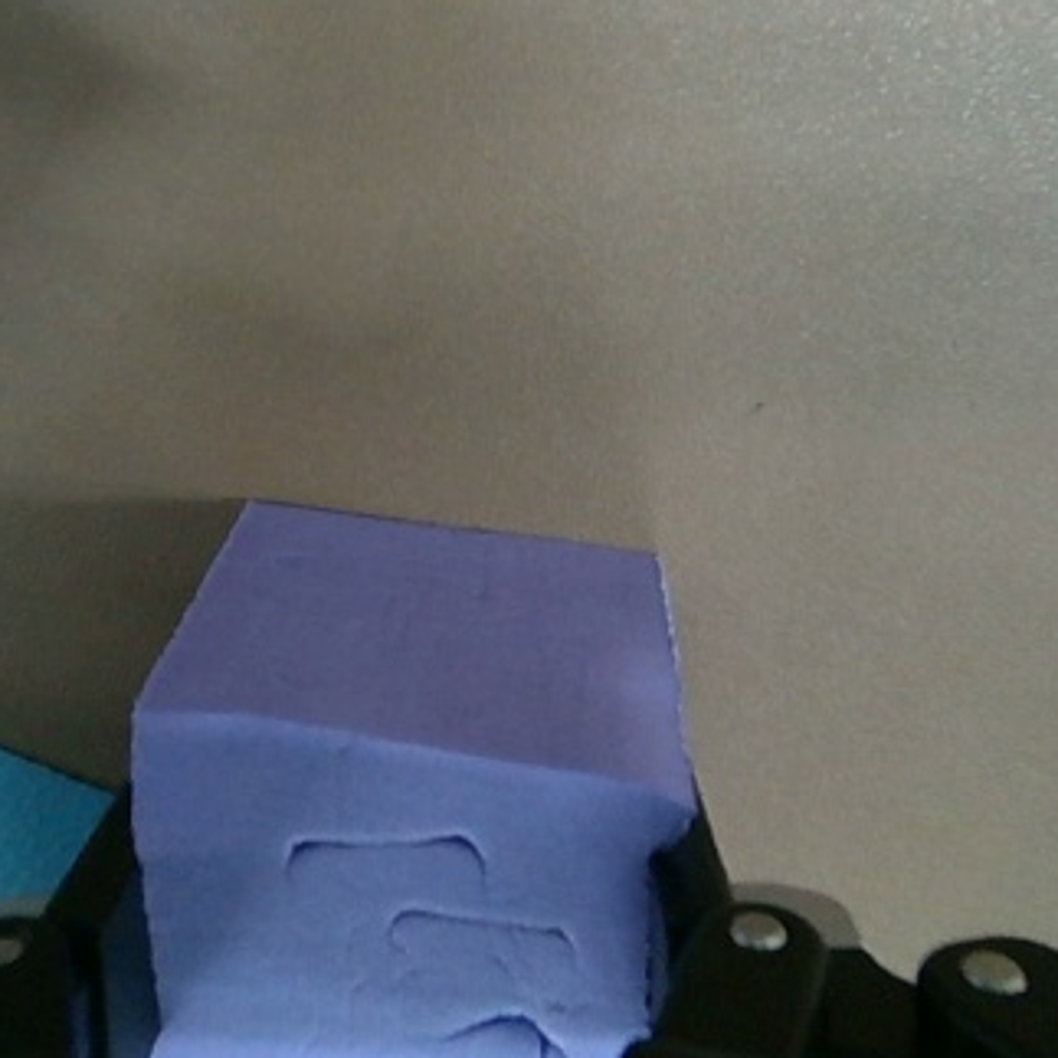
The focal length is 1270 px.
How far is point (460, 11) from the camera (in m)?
0.166
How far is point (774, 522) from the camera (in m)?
0.181
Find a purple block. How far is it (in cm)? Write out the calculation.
Location: (414, 777)
Edges: (137, 818), (684, 827)
Apparent span = √((684 - 137)² + (827 - 818)²) = 547 px
True span ≈ 5.8 cm
Depth = focal length · true span / apparent span = 1270 · 5.8 / 547 = 13.5 cm
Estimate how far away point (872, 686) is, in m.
0.187
